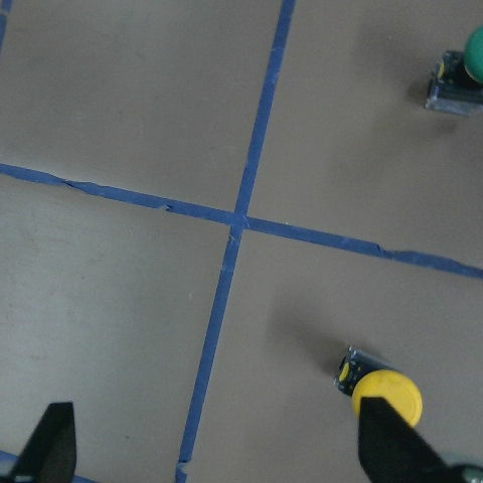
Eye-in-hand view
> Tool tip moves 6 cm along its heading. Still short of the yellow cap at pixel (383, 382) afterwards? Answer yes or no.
yes
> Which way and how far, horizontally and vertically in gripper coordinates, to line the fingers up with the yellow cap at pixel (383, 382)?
right: 10.7 cm, then down: 3.4 cm
